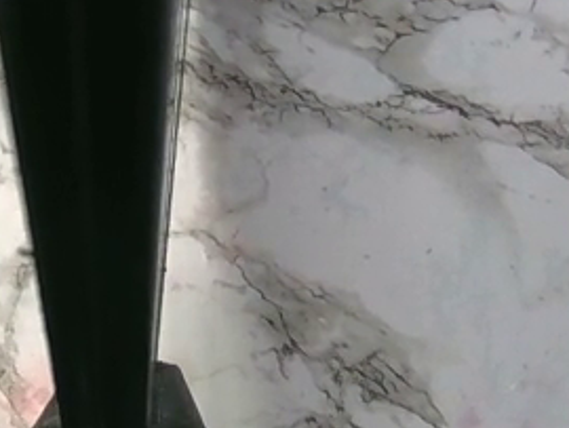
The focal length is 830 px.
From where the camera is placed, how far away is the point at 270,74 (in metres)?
0.393

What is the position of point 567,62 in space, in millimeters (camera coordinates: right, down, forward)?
(112, -60, 355)

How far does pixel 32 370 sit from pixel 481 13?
9.86 inches

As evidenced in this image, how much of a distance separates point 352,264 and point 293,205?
0.126 feet

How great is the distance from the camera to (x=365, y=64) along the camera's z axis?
0.380 metres

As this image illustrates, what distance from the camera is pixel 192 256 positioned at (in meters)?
0.363

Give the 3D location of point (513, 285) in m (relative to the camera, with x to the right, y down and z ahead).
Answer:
(0.084, 0.027, 0.321)

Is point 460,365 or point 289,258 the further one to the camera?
point 289,258

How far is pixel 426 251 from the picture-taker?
336 millimetres

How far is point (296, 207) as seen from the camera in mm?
359

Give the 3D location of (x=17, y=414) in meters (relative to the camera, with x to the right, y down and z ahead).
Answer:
(-0.119, 0.089, 0.352)

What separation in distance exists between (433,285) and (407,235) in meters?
0.024

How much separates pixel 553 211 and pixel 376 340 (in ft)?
0.268

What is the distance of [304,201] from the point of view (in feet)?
1.179

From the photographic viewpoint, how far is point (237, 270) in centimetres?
35.4

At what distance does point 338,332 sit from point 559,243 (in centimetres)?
8.8

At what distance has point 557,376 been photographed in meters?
0.303

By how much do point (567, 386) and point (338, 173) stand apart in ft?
0.407

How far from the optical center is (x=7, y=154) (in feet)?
1.372
